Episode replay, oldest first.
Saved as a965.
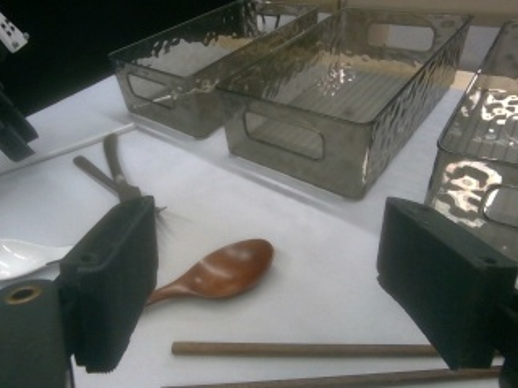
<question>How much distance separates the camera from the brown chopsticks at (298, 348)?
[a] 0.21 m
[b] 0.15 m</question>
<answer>[a] 0.21 m</answer>
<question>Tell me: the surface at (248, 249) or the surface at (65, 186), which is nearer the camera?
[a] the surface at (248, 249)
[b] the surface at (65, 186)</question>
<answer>[a] the surface at (248, 249)</answer>
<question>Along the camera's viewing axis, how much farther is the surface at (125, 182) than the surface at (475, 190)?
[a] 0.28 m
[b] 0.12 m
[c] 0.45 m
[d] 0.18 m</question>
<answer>[b] 0.12 m</answer>
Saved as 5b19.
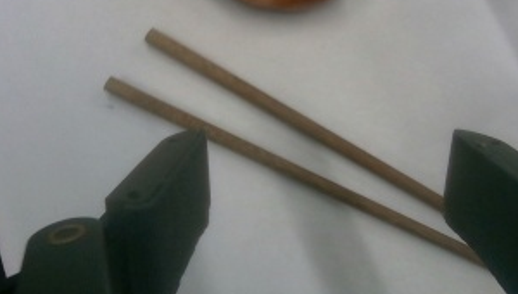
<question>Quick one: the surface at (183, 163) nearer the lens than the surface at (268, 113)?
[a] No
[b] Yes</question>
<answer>[b] Yes</answer>
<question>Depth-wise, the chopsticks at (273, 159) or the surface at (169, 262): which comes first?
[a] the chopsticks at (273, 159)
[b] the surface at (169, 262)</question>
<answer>[b] the surface at (169, 262)</answer>
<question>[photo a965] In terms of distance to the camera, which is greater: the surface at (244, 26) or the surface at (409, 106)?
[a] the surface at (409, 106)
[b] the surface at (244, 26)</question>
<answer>[b] the surface at (244, 26)</answer>
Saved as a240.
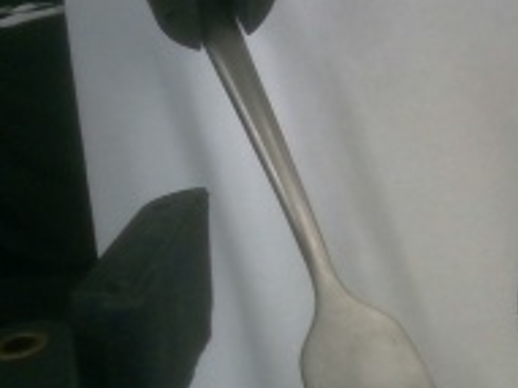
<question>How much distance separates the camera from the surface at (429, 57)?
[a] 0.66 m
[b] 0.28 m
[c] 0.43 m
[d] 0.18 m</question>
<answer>[d] 0.18 m</answer>
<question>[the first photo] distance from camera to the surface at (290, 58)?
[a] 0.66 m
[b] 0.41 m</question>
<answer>[b] 0.41 m</answer>
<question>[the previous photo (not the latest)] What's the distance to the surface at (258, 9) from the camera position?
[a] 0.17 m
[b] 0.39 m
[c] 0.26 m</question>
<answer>[a] 0.17 m</answer>
